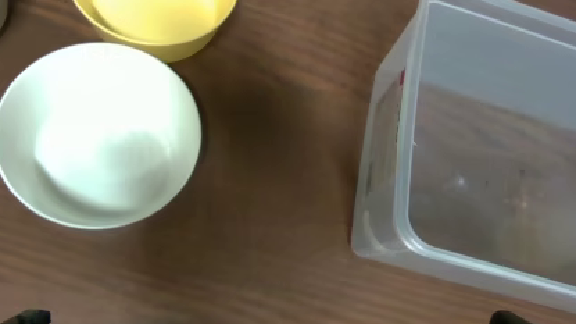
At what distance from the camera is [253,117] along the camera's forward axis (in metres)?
0.34

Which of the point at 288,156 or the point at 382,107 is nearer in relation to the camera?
the point at 382,107

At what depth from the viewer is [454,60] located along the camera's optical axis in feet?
1.19

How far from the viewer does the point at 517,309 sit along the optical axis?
354 millimetres

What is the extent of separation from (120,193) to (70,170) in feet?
0.12

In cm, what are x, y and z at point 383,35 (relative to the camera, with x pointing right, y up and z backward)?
(8.3, 11.0, -40.3)

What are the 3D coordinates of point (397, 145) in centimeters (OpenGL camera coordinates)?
(6.1, 0.9, -25.8)

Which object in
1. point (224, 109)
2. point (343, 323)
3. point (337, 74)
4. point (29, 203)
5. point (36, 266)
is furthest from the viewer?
point (337, 74)

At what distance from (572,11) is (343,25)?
25.6 centimetres

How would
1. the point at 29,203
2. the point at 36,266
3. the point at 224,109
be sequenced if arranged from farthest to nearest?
the point at 224,109, the point at 36,266, the point at 29,203

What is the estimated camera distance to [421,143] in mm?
377

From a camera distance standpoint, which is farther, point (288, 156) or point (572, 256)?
point (572, 256)

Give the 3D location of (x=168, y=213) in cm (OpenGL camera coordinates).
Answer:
(-8.2, -3.5, -30.6)

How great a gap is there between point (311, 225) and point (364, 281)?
2.17 inches

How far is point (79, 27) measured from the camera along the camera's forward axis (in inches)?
13.03

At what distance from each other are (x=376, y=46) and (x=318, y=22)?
5.5cm

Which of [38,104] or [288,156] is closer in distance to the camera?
[38,104]

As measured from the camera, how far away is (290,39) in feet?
1.24

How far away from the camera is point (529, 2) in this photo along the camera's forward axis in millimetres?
465

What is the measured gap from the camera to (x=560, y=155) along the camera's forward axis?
0.41m

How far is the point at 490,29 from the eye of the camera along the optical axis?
12.76 inches

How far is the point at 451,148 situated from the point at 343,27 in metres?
0.14

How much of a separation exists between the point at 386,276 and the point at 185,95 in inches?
7.59
